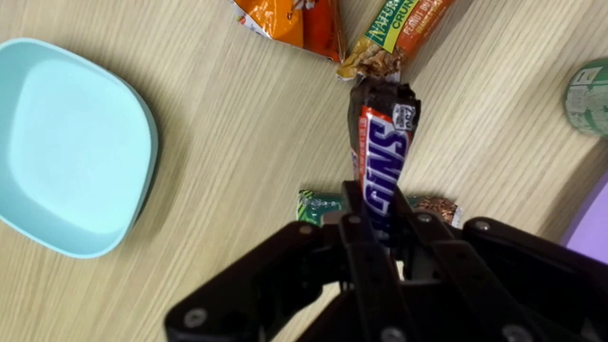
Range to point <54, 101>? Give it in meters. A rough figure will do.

Roughly 0.34 m from the viewpoint.

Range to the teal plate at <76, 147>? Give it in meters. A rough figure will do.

Roughly 0.34 m from the viewpoint.

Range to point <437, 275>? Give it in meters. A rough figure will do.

Roughly 0.10 m from the viewpoint.

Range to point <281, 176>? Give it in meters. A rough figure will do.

Roughly 0.31 m from the viewpoint.

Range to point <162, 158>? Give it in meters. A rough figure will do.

Roughly 0.33 m from the viewpoint.

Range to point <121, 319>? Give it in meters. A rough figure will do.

Roughly 0.37 m from the viewpoint.

